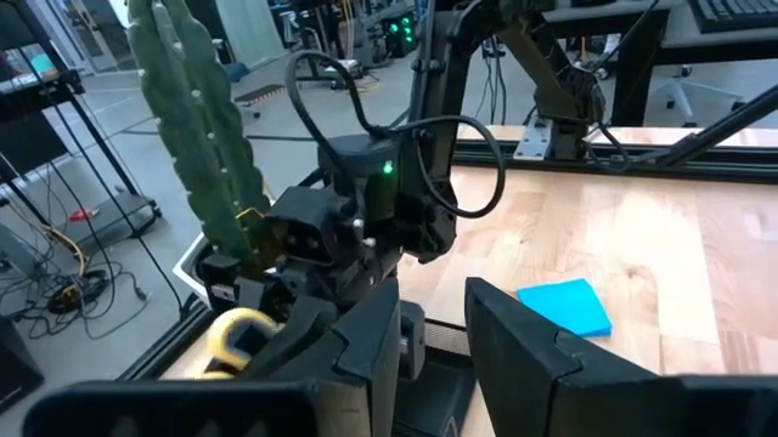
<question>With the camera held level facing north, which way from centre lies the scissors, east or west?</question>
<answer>West</answer>
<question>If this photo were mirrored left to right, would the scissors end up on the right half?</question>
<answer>Yes</answer>
